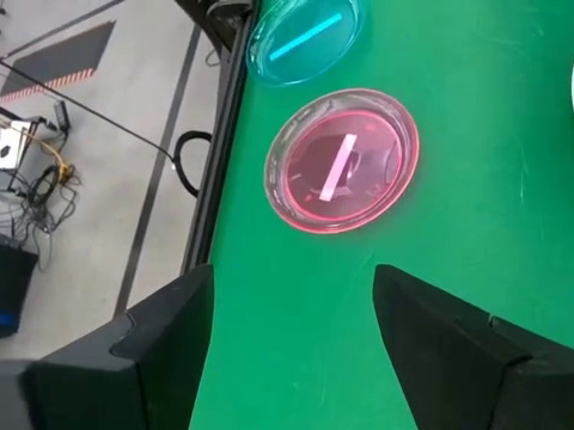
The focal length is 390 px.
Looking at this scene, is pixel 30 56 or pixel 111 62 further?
pixel 30 56

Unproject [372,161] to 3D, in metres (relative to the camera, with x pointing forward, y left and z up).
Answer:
(0.373, -0.080, 0.050)

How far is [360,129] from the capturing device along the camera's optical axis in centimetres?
39.0

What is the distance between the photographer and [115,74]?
2534 mm

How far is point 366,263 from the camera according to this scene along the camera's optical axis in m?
0.343

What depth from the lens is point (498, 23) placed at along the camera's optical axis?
370 mm

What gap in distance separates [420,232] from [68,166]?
2.567 metres

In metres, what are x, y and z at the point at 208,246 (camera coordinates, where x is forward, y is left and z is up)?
(0.432, 0.089, -0.036)

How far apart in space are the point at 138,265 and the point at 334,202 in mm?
1608

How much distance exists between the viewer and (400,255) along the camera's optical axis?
33.3 centimetres

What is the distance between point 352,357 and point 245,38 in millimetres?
426

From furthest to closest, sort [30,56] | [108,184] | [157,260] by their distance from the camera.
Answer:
[30,56] > [108,184] > [157,260]

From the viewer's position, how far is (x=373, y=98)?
0.386 meters

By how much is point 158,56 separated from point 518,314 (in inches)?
98.89

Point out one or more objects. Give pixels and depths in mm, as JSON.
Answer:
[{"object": "loose teal plate", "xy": [304, 29], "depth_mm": 489}, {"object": "loose pink plate", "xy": [342, 161], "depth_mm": 388}]

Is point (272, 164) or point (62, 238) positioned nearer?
point (272, 164)

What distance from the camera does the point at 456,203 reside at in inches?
12.84

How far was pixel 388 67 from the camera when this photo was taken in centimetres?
41.0
